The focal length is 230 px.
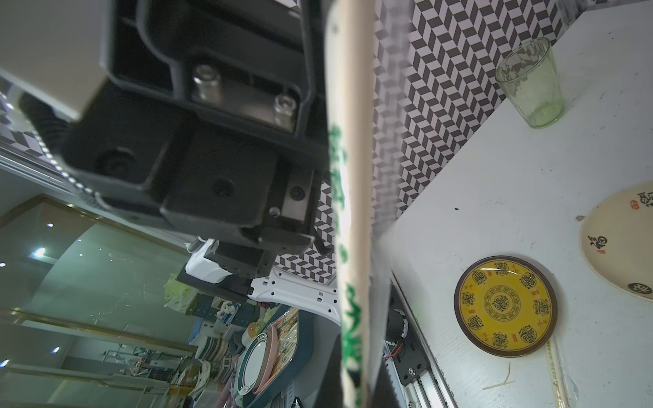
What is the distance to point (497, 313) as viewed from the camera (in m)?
0.37

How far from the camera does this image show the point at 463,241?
0.47 metres

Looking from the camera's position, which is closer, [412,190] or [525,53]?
[525,53]

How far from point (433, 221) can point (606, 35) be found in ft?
1.53

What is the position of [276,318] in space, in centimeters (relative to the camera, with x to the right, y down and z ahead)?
(-24.1, 36.6, 84.0)

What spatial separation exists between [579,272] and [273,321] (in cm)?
84.4

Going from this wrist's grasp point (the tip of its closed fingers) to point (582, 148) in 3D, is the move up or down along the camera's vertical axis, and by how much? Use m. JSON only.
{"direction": "up", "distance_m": 0.155}

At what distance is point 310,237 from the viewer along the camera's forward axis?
9.5 centimetres

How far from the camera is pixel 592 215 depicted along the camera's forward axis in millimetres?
330

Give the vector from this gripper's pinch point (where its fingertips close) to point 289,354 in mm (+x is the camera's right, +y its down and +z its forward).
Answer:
(-162, 358, 605)

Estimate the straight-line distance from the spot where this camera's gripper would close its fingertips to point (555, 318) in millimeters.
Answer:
375

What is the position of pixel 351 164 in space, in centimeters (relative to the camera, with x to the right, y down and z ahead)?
(0.2, -0.9, 4.6)

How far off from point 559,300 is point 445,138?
427mm

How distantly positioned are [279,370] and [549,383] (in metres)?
0.63

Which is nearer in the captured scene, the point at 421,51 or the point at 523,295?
the point at 523,295

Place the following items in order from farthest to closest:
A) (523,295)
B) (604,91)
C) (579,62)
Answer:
1. (579,62)
2. (604,91)
3. (523,295)

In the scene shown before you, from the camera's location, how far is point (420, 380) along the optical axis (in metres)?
0.42

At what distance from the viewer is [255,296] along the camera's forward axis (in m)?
0.39

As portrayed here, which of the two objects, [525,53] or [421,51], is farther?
[421,51]

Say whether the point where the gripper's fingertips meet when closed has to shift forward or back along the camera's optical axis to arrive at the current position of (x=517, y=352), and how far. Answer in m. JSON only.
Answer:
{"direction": "forward", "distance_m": 0.232}

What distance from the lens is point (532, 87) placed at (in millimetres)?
408

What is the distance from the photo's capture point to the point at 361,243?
0.05 meters

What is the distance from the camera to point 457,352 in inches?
15.41

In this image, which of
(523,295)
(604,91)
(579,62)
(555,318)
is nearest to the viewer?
(555,318)

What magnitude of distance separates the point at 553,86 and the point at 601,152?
133 millimetres

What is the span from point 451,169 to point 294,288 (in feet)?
1.54

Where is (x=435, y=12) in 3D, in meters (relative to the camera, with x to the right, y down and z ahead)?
(0.193, -0.391, 0.477)
